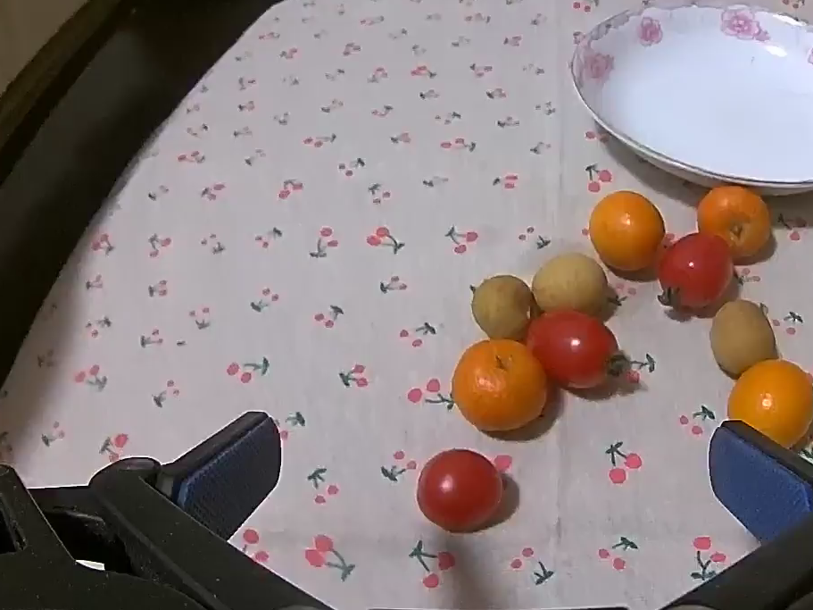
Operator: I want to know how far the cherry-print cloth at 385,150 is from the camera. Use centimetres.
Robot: 36.1 centimetres.
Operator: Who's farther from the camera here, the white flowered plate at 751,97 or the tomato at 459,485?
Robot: The white flowered plate.
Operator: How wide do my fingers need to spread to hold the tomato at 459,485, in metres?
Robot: 0.029 metres.
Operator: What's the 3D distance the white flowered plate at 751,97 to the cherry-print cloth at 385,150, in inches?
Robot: 8.6 inches.
